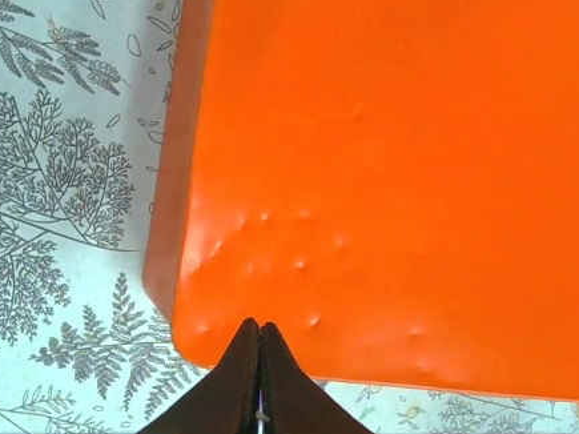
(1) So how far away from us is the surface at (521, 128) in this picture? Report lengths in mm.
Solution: 216 millimetres
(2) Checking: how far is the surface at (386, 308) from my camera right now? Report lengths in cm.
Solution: 21.2 centimetres
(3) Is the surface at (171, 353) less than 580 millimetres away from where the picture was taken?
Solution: Yes
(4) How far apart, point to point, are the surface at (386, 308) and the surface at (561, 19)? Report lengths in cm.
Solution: 12.2 centimetres
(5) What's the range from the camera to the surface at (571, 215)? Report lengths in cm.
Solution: 22.6 centimetres
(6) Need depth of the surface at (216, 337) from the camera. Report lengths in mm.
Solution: 202 millimetres
